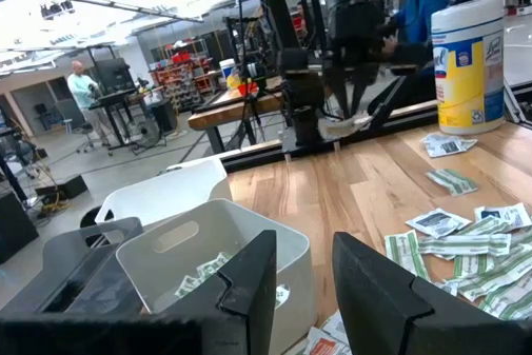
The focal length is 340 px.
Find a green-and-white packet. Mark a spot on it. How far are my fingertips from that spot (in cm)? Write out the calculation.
Where the fingertips would meet: pixel (310, 253), depth ≈ 11.0 cm
Green-and-white packet: pixel (527, 257), depth ≈ 29.6 cm
Forward = object depth − fingertip depth = 29.6 − 11.0 = 18.6 cm
Right of the fingertips ≈ 20.7 cm
Down from the fingertips ≈ 3.7 cm
Straight-line distance = √(forward² + right² + down²) = √(18.6² + 20.7² + 3.7²) = 28.1 cm
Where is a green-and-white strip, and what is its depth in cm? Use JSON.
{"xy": [518, 300], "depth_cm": 26.0}
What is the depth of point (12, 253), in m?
2.75
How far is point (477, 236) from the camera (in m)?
0.34
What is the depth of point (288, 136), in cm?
77.5
